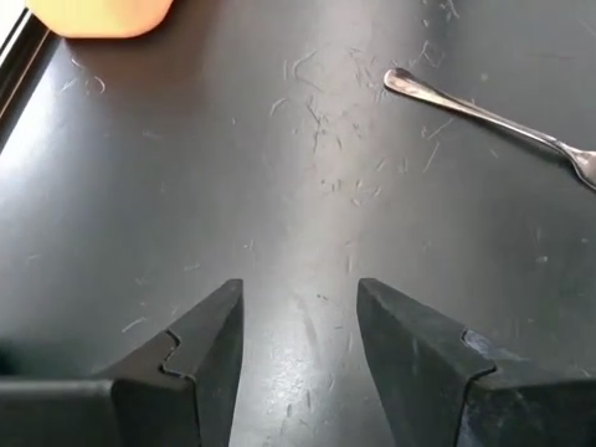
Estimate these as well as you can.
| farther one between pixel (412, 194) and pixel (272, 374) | pixel (412, 194) |
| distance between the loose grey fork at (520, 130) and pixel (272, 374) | 19.0 cm |
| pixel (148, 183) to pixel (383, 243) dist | 15.7 cm |
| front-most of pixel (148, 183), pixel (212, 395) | pixel (212, 395) |
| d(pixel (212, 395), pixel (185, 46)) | 31.3 cm |
